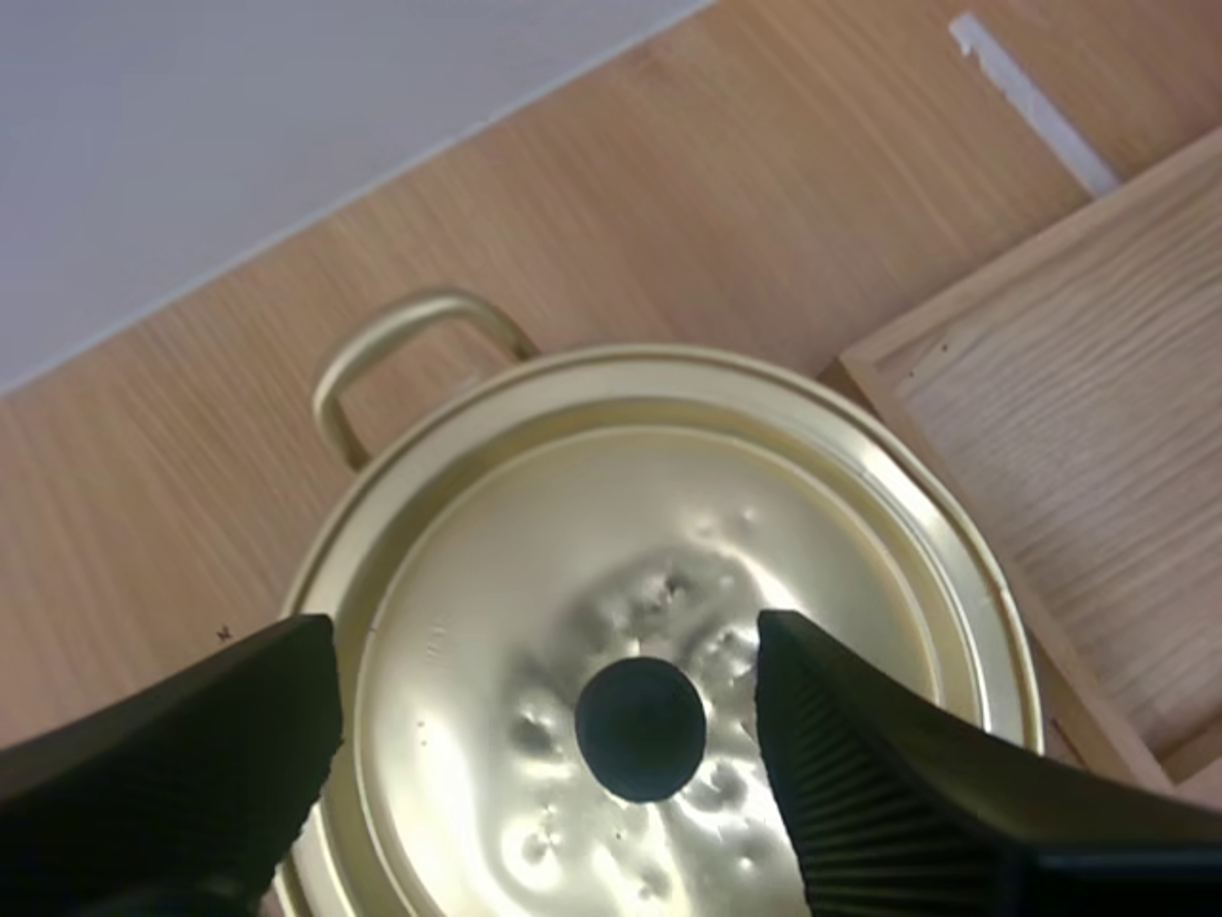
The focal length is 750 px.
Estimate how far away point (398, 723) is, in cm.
16.9
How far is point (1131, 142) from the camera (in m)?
0.271
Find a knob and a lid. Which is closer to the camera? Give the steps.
Knob: pixel (644, 726), depth ≈ 13.8 cm
Lid: pixel (669, 633), depth ≈ 16.5 cm
Comparison: 13.8 < 16.5
Answer: knob
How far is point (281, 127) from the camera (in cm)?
24.3
